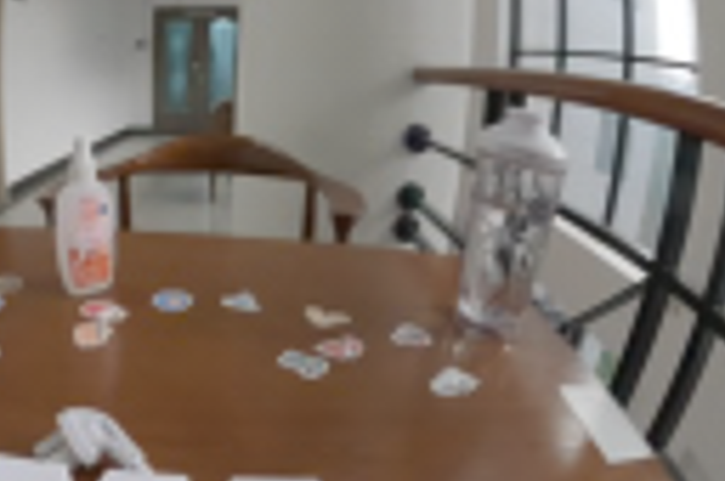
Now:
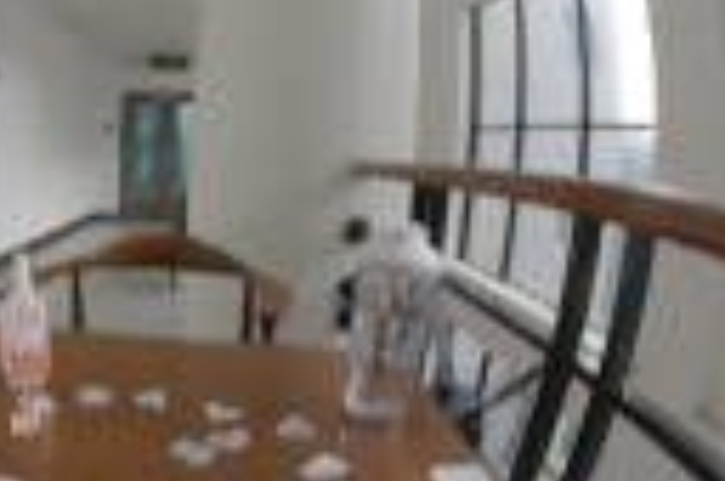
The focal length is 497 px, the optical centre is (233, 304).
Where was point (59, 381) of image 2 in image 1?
[128, 286]
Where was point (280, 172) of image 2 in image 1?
[336, 76]
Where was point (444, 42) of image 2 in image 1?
out of view
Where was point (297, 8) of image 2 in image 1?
out of view
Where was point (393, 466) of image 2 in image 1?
[522, 383]
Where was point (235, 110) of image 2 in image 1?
[286, 12]
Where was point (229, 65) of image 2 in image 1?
out of view
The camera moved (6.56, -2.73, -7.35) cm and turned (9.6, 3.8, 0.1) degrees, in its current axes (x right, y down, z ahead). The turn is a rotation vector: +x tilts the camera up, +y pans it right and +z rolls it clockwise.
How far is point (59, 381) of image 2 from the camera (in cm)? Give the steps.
Same point in image 1: (128, 286)
Lens distortion: too large to triangulate
Depth by eye ≈ 54.9 cm
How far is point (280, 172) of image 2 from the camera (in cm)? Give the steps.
Same point in image 1: (336, 76)
Lens distortion: too large to triangulate
Depth by eye ≈ 153.9 cm
